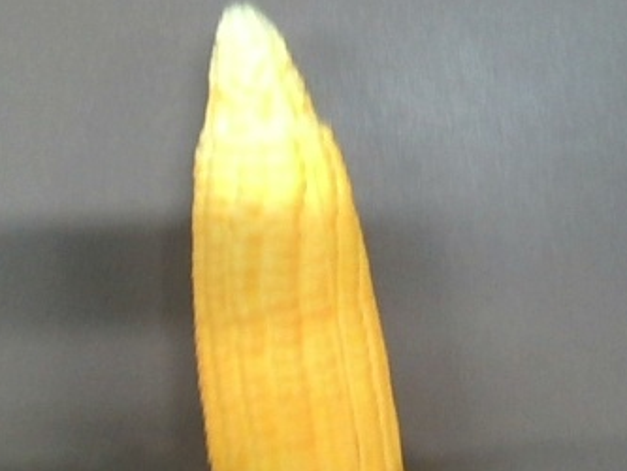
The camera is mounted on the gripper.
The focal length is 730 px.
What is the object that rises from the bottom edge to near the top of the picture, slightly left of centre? It appears to be a yellow ear of corn.
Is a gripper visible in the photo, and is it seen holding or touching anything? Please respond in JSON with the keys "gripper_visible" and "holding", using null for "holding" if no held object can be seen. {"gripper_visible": false, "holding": null}
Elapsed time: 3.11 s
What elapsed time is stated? 3.11 s
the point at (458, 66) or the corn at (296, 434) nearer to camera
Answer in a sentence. Looking at the point at (458, 66) and the corn at (296, 434), what sits nearer the lens is the corn at (296, 434).
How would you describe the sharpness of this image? Soft and somewhat blurry.
